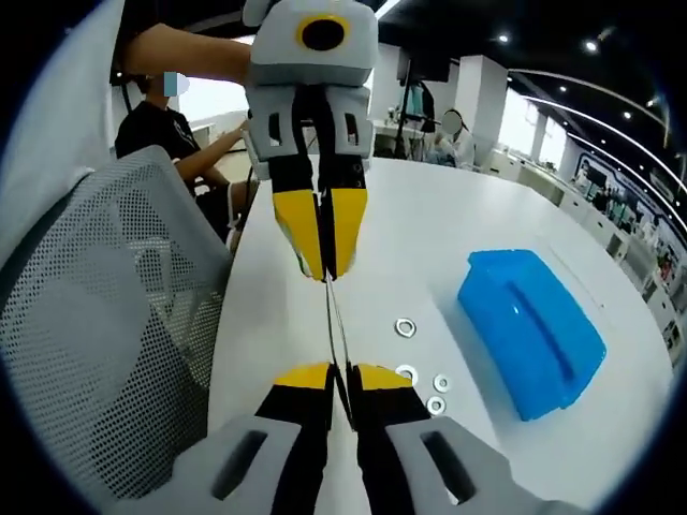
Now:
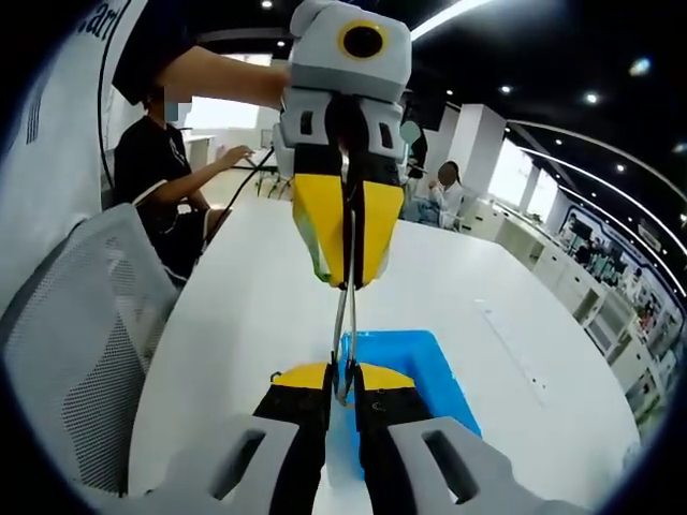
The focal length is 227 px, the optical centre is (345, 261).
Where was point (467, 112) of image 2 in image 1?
[468, 63]
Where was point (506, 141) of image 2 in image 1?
[509, 90]
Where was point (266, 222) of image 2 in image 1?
hidden
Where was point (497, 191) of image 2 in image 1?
[507, 141]
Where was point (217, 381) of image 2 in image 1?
[326, 351]
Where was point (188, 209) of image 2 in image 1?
[206, 189]
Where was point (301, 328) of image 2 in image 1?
[402, 266]
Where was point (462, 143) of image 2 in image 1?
[466, 94]
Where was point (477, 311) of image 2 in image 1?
[539, 243]
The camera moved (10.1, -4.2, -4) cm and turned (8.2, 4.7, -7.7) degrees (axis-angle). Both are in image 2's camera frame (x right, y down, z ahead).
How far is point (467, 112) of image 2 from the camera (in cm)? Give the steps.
In image 1: (468, 63)
Lens distortion: too large to triangulate
Depth by eye ≈ 317.4 cm
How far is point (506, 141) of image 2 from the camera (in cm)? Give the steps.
In image 1: (509, 90)
Lens distortion: too large to triangulate
Depth by eye ≈ 345.1 cm
